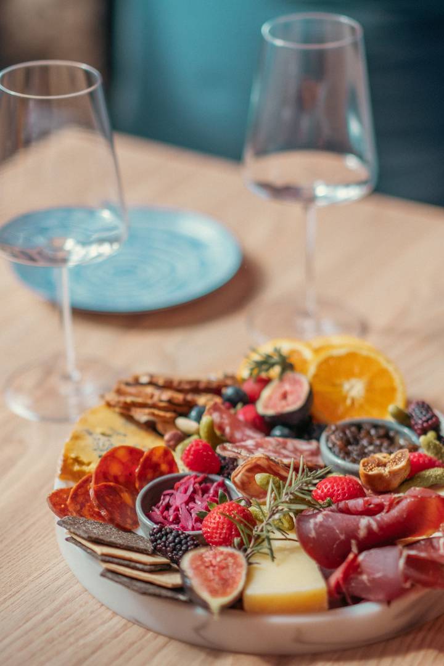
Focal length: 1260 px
Length of the wine glass at column 310, row 146 (longest side) in cm? Leave out the unit. 23.2
Can you measure the small ceramic bowl at column 166, row 485 to the wine glass at column 310, row 146 in cm? Leave out the unit. 31.1
Set the gripper width for the wine glass at column 310, row 146: how wide is it in cm? Leave out the unit. 9.1
How wide does the small ceramic bowl at column 166, row 485 measure in cm? Leave out the unit. 5.5
